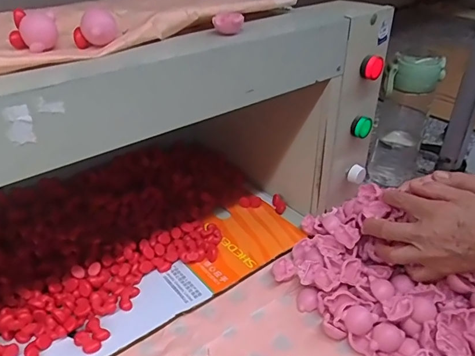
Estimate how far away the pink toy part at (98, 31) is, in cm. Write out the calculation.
Edge pixels: (73, 31), (118, 31)
True size: about 3.8 cm
Apparent size = 118 - 73 = 45 px
Focal length: about 410 px
Distance from the camera = focal length * true size / apparent size = 410 * 3.8 / 45 = 34.6 cm
